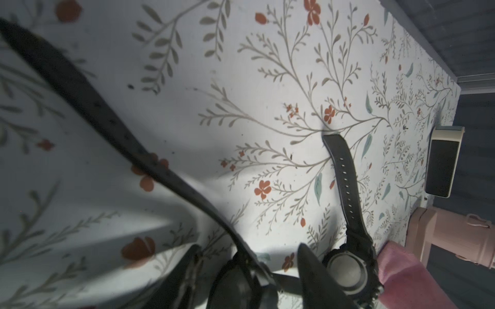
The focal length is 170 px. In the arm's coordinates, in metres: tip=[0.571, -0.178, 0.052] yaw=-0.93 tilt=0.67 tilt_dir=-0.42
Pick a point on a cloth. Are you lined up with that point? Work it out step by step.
Cloth: pixel (413, 290)
Going straight down, the gripper lands at: (229, 234)
Offset right in the image ≈ 0.310 m
Offset up in the image ≈ -0.185 m
Image right, in the arm's axes = (cos(yaw), sin(yaw)) = (cos(-0.93), sin(-0.93)) = (0.598, -0.802)
Image up, in the arm's axes = (-sin(yaw), cos(yaw)) = (0.802, 0.598)
Move = offset right × image right + offset up × image up = 0.310 × (0.598, -0.802) + (-0.185) × (0.802, 0.598) = (0.037, -0.359) m
New position = tip + move = (0.571, -0.178) + (0.037, -0.359) = (0.608, -0.537) m
Distance to move = √(0.037² + (-0.359)²) = 0.361 m
Lined up (within 0.02 m)? 0.361 ≥ 0.02, so no
